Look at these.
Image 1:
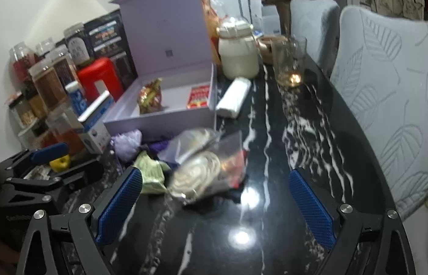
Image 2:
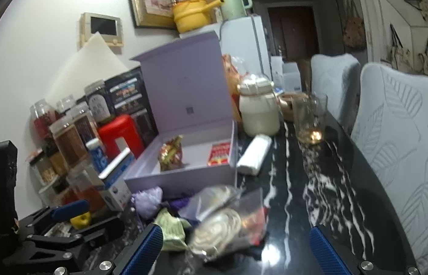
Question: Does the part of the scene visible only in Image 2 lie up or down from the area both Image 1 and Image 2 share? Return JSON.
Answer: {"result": "up"}

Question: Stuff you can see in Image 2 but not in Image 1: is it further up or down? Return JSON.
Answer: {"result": "up"}

